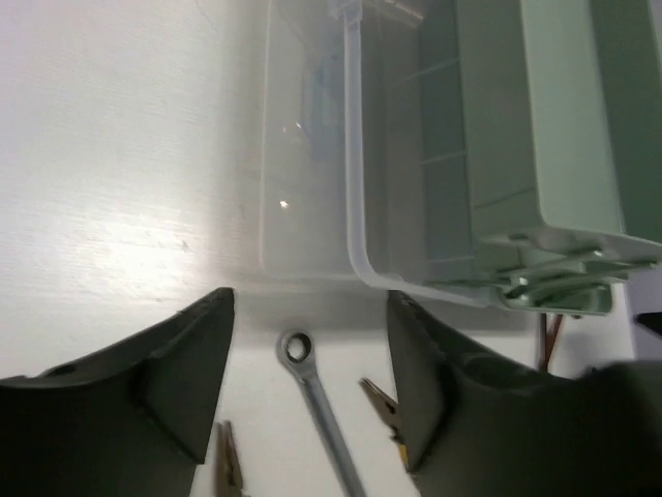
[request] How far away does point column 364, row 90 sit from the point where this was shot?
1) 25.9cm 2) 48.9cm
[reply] 2
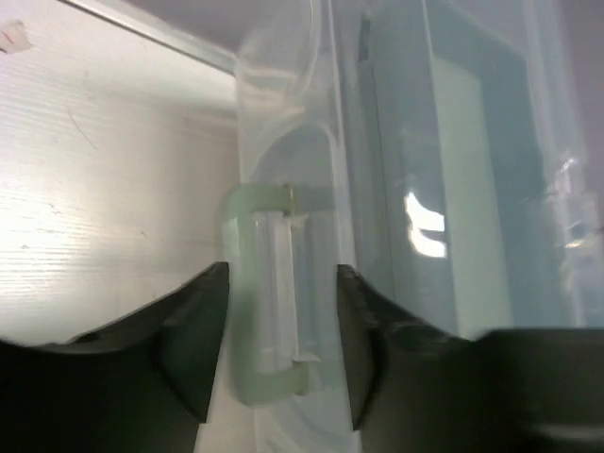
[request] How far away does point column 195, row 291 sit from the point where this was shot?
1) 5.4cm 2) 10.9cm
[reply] 2
